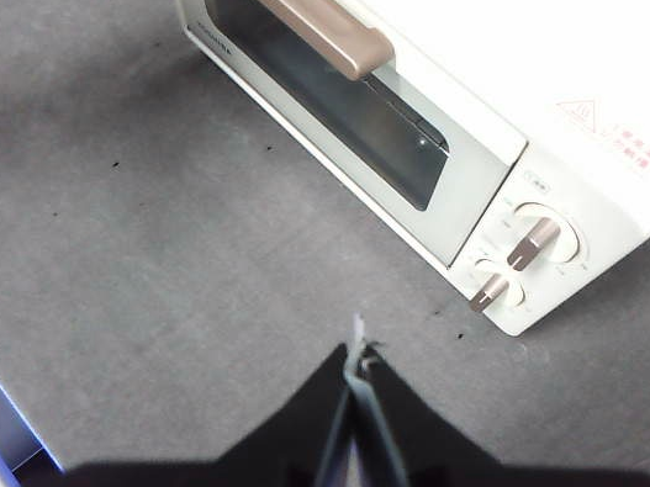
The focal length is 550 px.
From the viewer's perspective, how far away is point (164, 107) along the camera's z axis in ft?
1.563

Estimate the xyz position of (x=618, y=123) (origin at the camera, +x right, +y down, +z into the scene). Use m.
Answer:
(0.127, -0.052, 0.236)

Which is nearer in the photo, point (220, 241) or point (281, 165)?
point (220, 241)

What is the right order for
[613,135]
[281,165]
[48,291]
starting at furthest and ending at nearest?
[281,165] → [48,291] → [613,135]

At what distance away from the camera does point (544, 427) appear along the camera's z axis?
1.259 ft

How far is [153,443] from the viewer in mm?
371

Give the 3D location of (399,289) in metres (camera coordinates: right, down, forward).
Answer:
(0.056, 0.035, 0.421)

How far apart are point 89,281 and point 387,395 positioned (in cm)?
36.0

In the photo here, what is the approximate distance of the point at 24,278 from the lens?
0.411 metres

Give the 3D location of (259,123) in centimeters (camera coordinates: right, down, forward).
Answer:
(-5.5, -10.1, 47.5)

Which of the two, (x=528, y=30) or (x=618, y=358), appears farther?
(x=618, y=358)

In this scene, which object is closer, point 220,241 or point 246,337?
point 246,337

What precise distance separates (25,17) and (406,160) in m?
0.386

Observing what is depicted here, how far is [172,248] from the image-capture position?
16.74 inches

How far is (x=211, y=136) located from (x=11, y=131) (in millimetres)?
155

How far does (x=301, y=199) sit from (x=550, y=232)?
0.231m

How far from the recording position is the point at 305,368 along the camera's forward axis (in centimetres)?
39.4

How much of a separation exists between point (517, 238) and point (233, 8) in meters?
0.250

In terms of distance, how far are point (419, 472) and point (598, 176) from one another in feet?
0.640

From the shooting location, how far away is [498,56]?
0.249m

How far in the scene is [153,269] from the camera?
0.418 m

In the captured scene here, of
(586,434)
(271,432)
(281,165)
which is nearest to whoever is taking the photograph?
(271,432)

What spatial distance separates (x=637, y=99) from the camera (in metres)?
0.242
